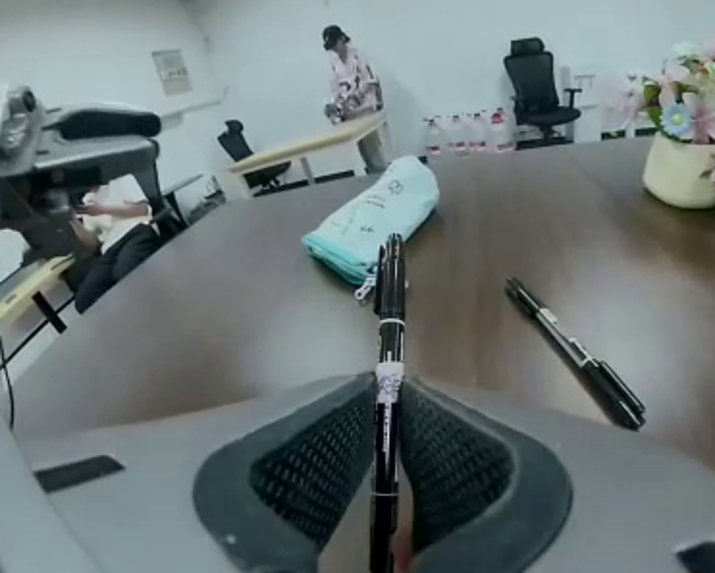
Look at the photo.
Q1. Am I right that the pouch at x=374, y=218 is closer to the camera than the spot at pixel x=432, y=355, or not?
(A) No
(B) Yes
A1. (A) No

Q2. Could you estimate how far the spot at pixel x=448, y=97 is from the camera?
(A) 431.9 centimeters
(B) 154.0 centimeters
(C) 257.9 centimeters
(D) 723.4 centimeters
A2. (C) 257.9 centimeters

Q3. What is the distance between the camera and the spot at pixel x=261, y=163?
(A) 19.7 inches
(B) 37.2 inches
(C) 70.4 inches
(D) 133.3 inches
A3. (C) 70.4 inches

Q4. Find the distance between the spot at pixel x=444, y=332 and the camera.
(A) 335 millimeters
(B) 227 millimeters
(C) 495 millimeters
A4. (B) 227 millimeters

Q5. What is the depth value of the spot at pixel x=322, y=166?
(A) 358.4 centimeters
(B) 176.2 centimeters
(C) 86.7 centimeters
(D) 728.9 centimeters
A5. (A) 358.4 centimeters

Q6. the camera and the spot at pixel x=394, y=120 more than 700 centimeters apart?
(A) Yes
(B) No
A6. (B) No

